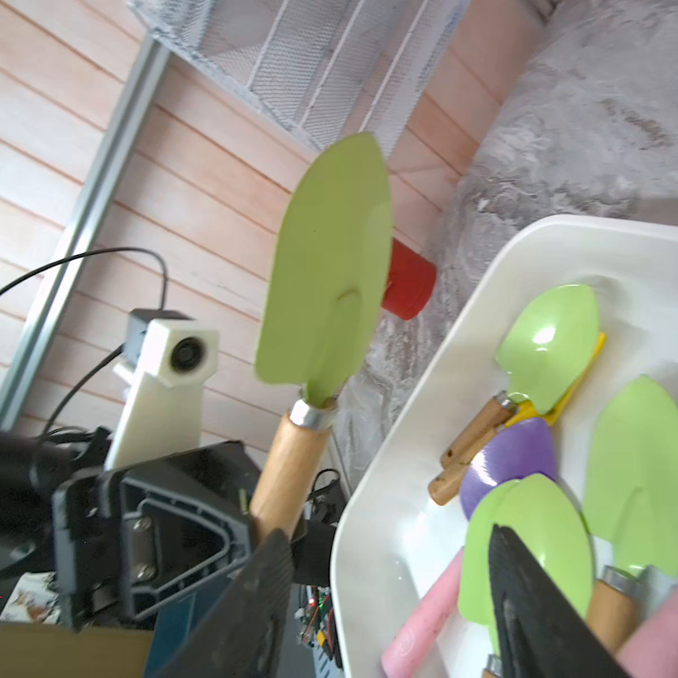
I need the offset from my fingertips to the pink handle at pixel [406, 651] along my own left/right, up/down and forward/back axes. Reply in plain English. Answer: 0.008 m to the right, 0.238 m down and 0.093 m forward to reach the pink handle at pixel [406, 651].
